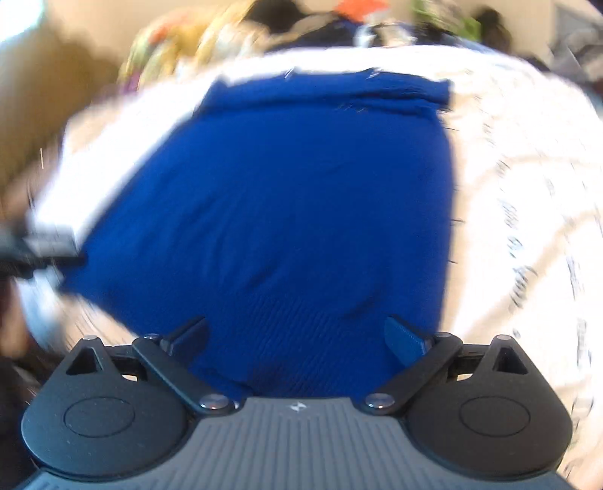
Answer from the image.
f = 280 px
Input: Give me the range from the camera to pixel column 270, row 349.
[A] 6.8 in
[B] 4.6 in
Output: A
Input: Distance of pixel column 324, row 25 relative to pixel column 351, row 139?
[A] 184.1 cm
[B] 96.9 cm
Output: B
